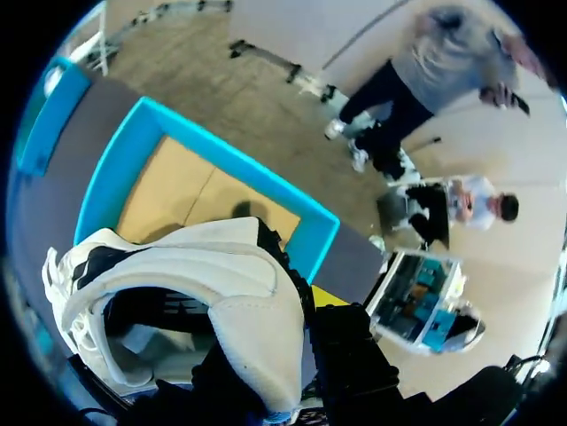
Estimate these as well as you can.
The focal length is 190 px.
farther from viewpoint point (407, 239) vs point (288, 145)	Point (407, 239).
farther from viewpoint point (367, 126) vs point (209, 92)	Point (367, 126).
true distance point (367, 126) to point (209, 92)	53.1 inches.
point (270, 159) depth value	46.7 inches.
